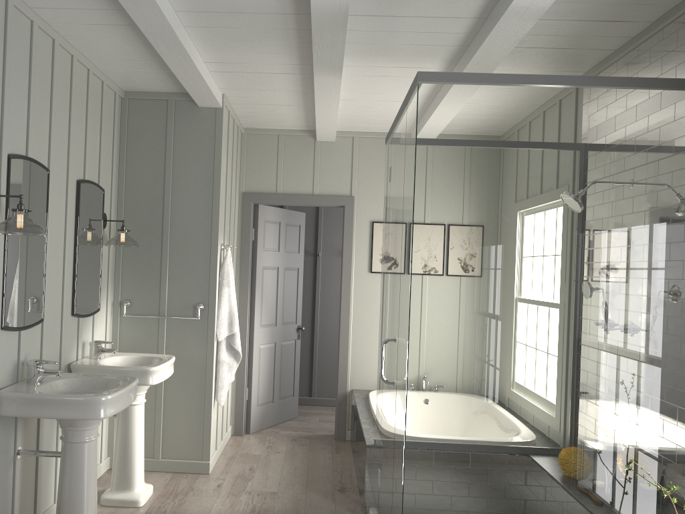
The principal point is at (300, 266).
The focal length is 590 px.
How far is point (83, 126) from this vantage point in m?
3.71

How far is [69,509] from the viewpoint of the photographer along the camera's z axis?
9.60 ft

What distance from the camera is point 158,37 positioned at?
3.04 metres

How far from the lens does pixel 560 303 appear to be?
2.42m

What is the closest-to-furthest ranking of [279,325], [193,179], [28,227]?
1. [28,227]
2. [193,179]
3. [279,325]

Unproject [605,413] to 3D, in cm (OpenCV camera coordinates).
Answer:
(124, 60, 241)

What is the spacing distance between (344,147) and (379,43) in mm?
2086

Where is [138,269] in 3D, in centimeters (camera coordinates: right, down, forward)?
(-120, 2, 436)

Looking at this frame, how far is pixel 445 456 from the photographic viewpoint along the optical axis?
2435 mm

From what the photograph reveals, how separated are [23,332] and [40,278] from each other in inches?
12.3

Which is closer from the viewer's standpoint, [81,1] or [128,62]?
[81,1]

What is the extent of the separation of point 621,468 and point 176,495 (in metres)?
2.70

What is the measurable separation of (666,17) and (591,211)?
1.11 m

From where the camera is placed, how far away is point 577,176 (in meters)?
2.42

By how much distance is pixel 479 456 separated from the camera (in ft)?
7.97

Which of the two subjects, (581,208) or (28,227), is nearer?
(581,208)

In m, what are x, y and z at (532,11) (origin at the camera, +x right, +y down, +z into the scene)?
(1.01, -1.11, 2.57)

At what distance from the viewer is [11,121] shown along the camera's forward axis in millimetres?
2850

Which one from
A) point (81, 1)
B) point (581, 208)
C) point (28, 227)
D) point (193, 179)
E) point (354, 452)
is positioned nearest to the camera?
point (581, 208)

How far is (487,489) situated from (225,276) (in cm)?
255

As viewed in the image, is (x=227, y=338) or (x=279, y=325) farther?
(x=279, y=325)

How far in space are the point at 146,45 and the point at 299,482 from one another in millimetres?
3067

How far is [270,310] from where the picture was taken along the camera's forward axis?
18.4 ft
